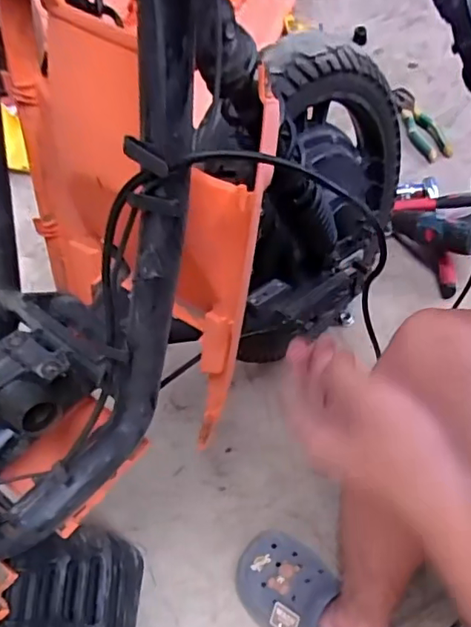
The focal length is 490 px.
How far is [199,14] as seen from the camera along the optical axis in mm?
376

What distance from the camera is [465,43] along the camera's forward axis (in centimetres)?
29.1

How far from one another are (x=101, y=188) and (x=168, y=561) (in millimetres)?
459

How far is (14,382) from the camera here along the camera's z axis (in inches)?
19.70

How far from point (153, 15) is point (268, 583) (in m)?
0.532

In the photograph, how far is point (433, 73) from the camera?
4.037 feet

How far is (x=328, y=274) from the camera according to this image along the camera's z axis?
0.630 metres

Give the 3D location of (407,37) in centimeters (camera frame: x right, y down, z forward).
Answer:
(41.0, -56.1, 130.8)

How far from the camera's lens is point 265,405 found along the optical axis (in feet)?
2.589

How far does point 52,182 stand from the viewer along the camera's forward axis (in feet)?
1.982

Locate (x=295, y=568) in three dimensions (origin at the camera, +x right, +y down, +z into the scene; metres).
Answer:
(0.069, 0.324, 0.565)

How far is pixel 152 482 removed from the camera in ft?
2.505

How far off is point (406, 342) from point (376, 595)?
0.845 ft

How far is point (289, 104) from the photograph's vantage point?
1.939 ft

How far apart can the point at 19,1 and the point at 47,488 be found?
0.389 metres

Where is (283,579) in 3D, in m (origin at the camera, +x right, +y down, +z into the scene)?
(0.053, 0.333, 0.557)
